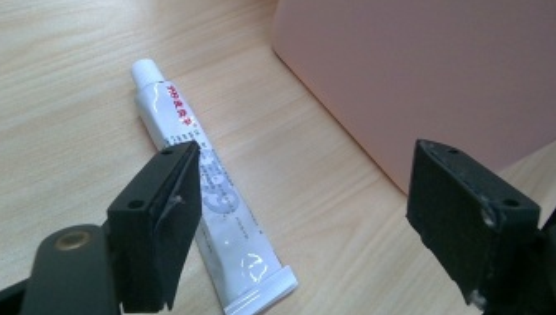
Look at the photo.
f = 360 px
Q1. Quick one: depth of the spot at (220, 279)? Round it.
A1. Approx. 15cm

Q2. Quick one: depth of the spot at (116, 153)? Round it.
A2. Approx. 17cm

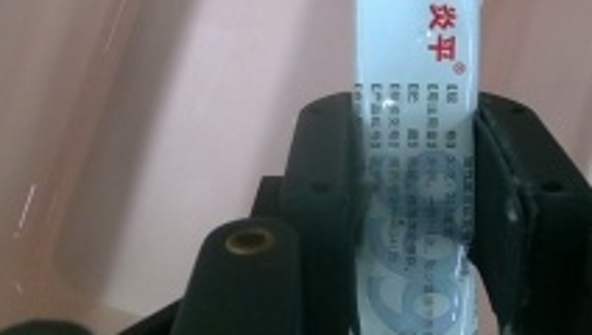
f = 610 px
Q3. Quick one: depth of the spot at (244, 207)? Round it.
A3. Approx. 26cm

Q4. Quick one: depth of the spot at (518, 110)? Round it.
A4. Approx. 10cm

